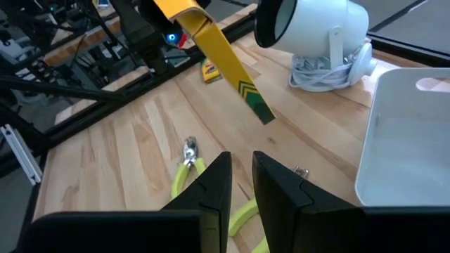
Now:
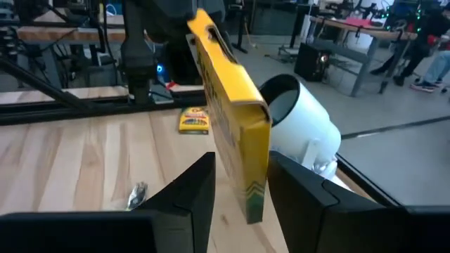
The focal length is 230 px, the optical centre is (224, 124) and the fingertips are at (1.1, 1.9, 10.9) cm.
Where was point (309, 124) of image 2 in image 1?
[317, 13]
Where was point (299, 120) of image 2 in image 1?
[304, 15]
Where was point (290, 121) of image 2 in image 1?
[296, 22]
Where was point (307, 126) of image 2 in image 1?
[317, 17]
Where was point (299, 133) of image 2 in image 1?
[312, 29]
